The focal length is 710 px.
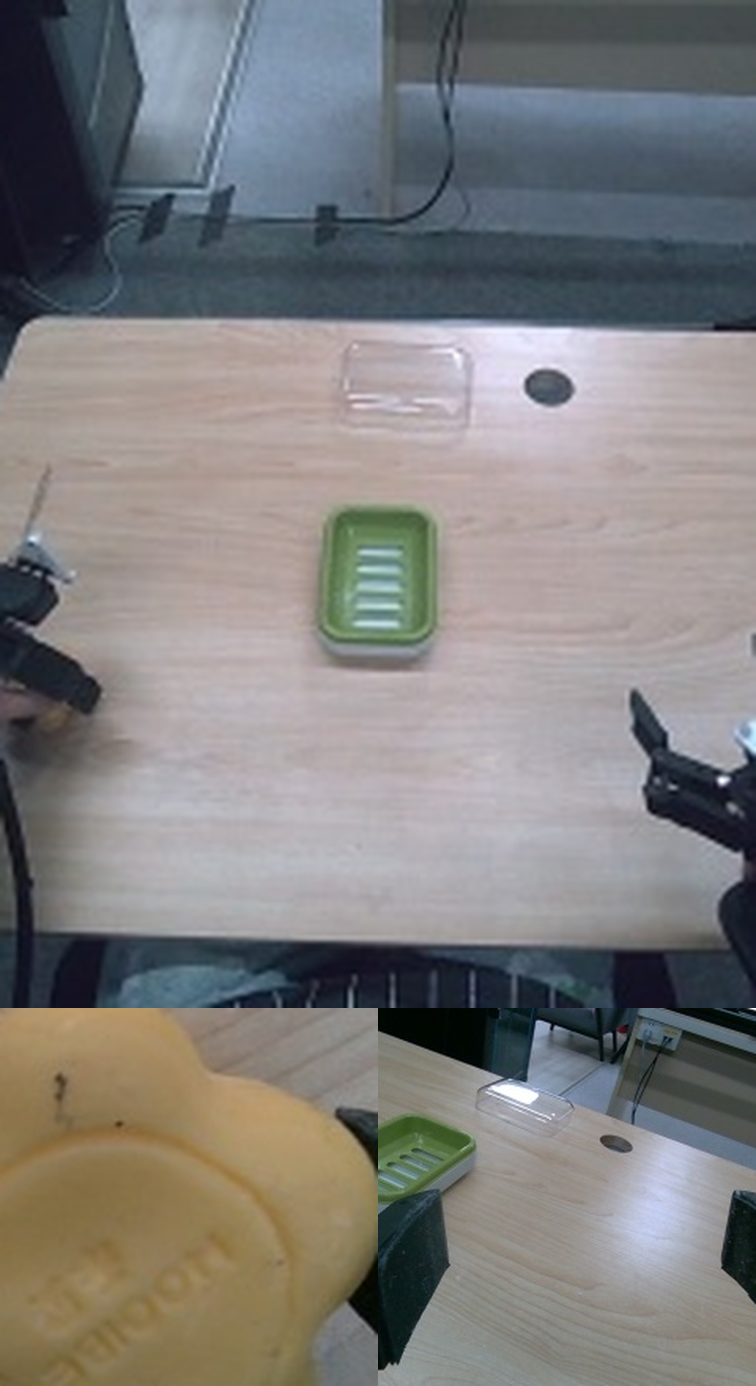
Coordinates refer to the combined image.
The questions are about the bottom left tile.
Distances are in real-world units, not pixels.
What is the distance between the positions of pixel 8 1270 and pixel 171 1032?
28 mm

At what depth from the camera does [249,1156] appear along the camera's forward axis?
0.234ft

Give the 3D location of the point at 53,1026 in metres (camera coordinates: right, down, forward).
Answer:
(-0.012, -0.016, 0.064)

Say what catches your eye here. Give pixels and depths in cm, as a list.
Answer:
- yellow flower-shaped soap [92,1270]: 6.6 cm

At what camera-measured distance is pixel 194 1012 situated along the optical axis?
0.104 m

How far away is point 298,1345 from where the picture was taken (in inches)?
2.91

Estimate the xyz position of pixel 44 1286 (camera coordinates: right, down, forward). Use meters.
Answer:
(-0.013, 0.008, 0.065)

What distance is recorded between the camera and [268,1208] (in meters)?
0.072

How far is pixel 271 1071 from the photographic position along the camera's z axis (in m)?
0.110

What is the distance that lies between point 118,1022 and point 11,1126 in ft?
0.046

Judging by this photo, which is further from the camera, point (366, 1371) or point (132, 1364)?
point (366, 1371)

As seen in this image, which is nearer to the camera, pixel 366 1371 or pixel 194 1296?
pixel 194 1296

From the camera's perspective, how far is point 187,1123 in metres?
0.068

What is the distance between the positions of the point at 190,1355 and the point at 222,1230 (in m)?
0.012

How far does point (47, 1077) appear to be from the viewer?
6.3 cm

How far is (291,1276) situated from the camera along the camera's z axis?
0.073 meters
